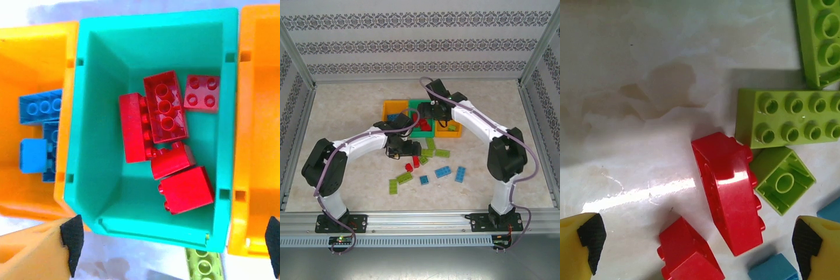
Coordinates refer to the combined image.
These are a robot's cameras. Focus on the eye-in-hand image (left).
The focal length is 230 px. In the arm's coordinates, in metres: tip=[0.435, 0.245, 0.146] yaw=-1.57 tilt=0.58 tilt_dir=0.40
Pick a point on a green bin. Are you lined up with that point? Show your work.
Green bin: at (102, 64)
Where the gripper would land: (203, 193)
Gap right in the picture ≈ -0.080 m
Gap up in the picture ≈ 0.109 m
Picture right, in the arm's axes = (cos(yaw), sin(yaw)) = (cos(-1.57), sin(-1.57)) = (0.001, -1.000)
Picture up, in the arm's axes = (-sin(yaw), cos(yaw)) = (1.000, 0.001)
Move = gap right × picture right + gap up × picture up = -0.080 × (0.001, -1.000) + 0.109 × (1.000, 0.001) = (0.109, 0.080) m
Target = tip + move = (0.435, 0.245) + (0.109, 0.080) = (0.544, 0.325) m
Distance to move = √(0.109² + 0.080²) = 0.135 m
Lined up (within 0.02 m)? 0.135 ≥ 0.02, so no
